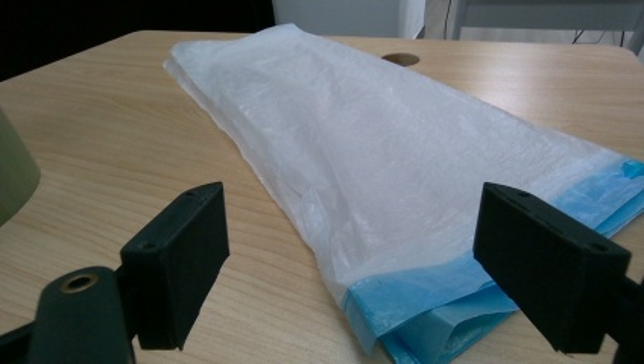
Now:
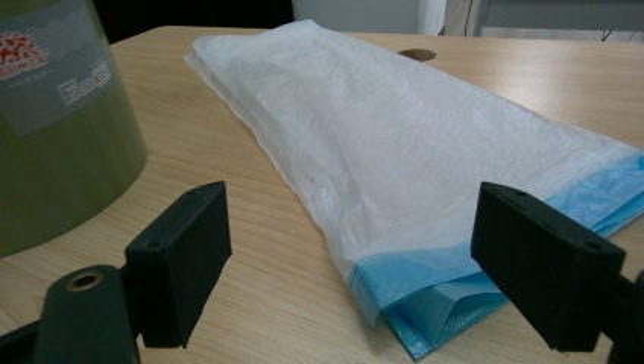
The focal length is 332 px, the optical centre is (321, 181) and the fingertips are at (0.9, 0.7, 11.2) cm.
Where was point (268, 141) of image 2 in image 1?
[252, 154]
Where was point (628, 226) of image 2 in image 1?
[617, 235]
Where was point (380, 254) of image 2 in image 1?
[373, 275]
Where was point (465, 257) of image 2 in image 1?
[460, 274]
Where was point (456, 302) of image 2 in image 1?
[454, 327]
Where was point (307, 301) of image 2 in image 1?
[299, 326]
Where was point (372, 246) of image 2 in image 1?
[365, 266]
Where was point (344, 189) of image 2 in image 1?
[333, 205]
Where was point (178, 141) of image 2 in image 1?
[157, 155]
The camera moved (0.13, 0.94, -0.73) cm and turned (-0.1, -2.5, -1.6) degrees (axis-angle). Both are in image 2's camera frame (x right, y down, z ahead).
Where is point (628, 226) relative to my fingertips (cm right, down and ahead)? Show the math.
Match in image 1: (617, 235)
Lens distortion: small
Corrected for the turn = (617, 235) rotated by (0.1, 2.5, 1.6) degrees = (642, 245)
Disparity in y = 245 - 226 = 19 px
Pixels from centre = 245 - 181 = 64 px
Depth = (focal length * move down - pixels from centre * move ahead) / disparity = (332 * 0.94 - 64 * (-0.73)) / 19 = (312.08 - (-46.72)) / 19 = 358.8 / 19 = 18.9 cm
Right of the camera ~ 17.7 cm
Down from the camera ~ 2.6 cm
From the fingertips = (right, down, depth) - fingertips = (17.7, 2.6, 18.9) - (0.9, 0.7, 11.2) = (16.8, 1.9, 7.7) cm
Between the fingers? no
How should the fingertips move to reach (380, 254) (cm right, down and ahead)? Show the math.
Match in image 1: (373, 275)
Lens distortion: small
Corrected for the turn = (373, 275) rotated by (0.1, 2.5, 1.6) degrees = (385, 277)
Disparity in y = 277 - 254 = 23 px
Pixels from centre = 277 - 181 = 96 px
Depth = (focal length * move down - pixels from centre * move ahead) / disparity = (332 * 0.94 - 96 * (-0.73)) / 23 = (312.08 - (-70.08)) / 23 = 382.16 / 23 = 16.6 cm
Right of the camera = (x - centre x) * depth / focal length = (380 - 321) * 16.6 / 332 = 3.0 cm
Down from the camera = (y - centre y) * depth / focal length = (254 - 181) * 16.6 / 332 = 3.7 cm
From the fingertips = (right, down, depth) - fingertips = (3.0, 3.7, 16.6) - (0.9, 0.7, 11.2) = (2.1, 3.0, 5.4) cm
Between the fingers? no
